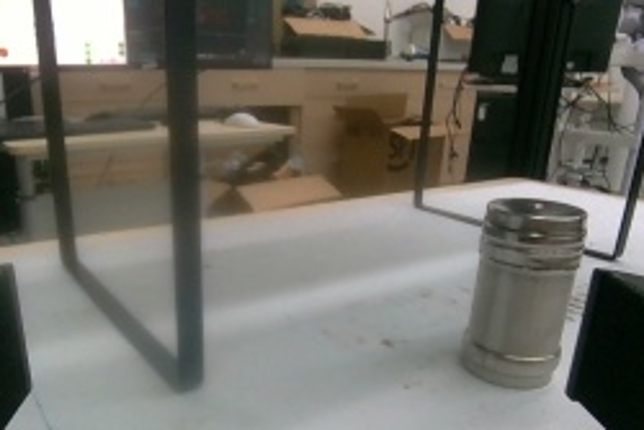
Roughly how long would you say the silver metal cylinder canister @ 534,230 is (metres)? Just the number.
0.083

